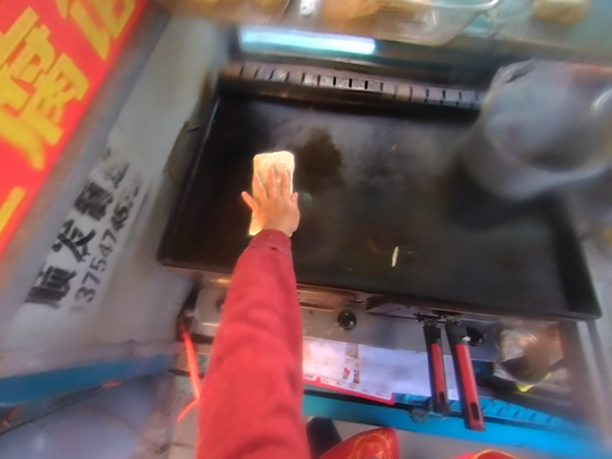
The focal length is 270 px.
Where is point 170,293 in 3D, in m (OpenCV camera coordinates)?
(-0.348, 0.163, 0.693)

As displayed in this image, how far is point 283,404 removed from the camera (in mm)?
242

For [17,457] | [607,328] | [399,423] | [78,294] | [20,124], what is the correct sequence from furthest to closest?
1. [399,423]
2. [607,328]
3. [17,457]
4. [78,294]
5. [20,124]

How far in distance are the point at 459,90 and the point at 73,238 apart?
0.777 metres

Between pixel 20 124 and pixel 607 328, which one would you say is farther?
pixel 607 328

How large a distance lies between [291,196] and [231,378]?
379 mm

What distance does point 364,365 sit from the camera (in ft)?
2.450

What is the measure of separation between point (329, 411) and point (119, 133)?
79.0cm

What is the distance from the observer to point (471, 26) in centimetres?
47.3

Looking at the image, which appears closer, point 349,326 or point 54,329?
point 54,329

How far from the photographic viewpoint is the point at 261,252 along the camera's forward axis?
408 mm

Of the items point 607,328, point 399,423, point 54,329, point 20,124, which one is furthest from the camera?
point 399,423

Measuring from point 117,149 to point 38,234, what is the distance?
181mm

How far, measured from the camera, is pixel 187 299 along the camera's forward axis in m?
0.781

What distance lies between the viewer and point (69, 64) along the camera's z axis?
1.078ft

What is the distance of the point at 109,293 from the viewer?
1.538ft

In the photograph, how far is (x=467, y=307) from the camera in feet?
1.737

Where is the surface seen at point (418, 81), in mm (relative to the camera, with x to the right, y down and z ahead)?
(281, -370, 672)

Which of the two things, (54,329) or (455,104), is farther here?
(455,104)

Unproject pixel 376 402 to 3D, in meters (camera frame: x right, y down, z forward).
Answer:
(0.189, 0.464, 0.734)

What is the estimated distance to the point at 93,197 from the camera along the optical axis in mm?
401

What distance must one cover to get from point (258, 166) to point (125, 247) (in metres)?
0.304

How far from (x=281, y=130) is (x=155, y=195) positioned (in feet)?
1.050
